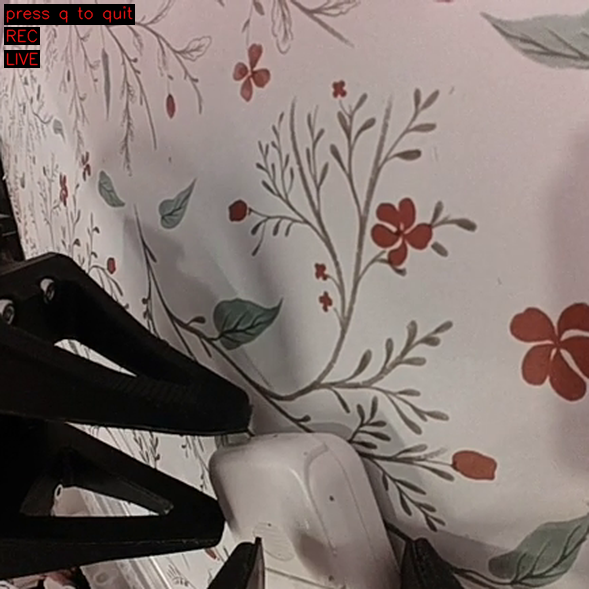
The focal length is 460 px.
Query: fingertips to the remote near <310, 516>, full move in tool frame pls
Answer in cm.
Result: left by 0.4 centimeters, up by 1.1 centimeters and forward by 0.5 centimeters
